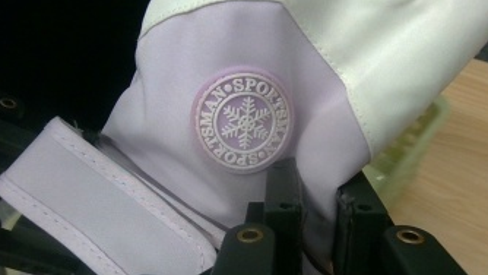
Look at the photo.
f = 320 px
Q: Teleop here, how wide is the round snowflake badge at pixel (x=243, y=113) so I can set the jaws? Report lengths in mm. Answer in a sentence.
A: The span of the round snowflake badge at pixel (x=243, y=113) from edge to edge is 28 mm.
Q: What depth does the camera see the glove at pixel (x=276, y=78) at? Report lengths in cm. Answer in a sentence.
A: In this image, the depth of the glove at pixel (x=276, y=78) is roughly 8.8 cm.
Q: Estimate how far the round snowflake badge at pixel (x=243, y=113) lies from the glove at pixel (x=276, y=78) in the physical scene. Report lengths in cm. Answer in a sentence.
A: The distance from the glove at pixel (x=276, y=78) to the round snowflake badge at pixel (x=243, y=113) is 1.4 cm.
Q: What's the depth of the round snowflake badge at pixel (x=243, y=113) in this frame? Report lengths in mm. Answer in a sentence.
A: The round snowflake badge at pixel (x=243, y=113) appears at a camera distance of 91 mm.
